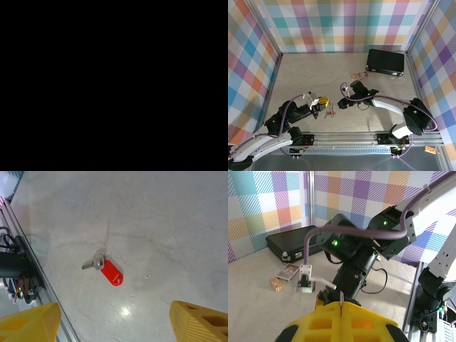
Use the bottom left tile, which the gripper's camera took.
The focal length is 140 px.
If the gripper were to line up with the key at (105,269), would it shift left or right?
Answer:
Left.
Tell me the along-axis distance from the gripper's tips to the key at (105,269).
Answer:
Approximately 4.8 in.
